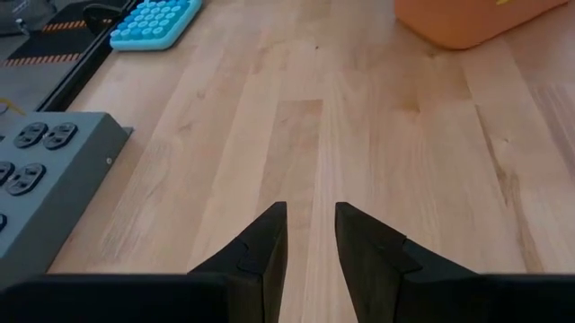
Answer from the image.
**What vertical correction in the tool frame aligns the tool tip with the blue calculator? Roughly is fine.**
10 centimeters up

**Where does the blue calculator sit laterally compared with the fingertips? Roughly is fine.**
21 centimeters to the left

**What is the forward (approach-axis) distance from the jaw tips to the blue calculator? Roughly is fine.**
Roughly 36 centimeters

